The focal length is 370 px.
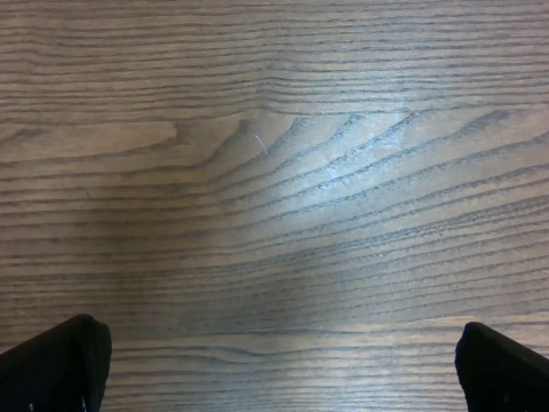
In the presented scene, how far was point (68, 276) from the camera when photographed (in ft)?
0.691

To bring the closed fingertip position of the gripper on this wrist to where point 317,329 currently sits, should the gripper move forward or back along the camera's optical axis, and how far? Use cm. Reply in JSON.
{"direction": "forward", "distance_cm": 11.9}

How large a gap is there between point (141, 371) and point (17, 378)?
0.164 m

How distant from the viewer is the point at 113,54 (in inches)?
7.95

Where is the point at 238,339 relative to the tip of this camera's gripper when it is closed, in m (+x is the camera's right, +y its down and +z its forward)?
(-0.021, 0.043, 0.119)

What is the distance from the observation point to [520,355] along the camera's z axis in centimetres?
7.3

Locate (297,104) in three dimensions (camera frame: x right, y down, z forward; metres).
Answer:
(0.013, -0.056, 0.205)

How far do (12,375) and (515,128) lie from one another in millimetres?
242

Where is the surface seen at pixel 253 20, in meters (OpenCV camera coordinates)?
(-0.011, -0.101, 0.201)

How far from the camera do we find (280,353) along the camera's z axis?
215 mm

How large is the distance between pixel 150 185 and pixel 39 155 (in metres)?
0.063

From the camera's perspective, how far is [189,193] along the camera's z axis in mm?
208

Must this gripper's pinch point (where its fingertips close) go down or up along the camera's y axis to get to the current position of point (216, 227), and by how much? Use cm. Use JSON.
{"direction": "up", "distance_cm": 2.2}

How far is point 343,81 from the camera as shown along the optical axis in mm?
204

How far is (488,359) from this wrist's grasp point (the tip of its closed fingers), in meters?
0.049

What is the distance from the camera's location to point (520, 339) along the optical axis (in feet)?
0.707

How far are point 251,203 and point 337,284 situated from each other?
0.068 m

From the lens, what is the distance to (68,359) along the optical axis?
3.23 inches

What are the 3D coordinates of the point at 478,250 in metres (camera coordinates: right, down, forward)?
(0.118, 0.025, 0.211)

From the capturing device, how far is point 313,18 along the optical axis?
0.201m

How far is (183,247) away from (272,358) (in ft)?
0.270

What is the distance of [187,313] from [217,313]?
0.058ft
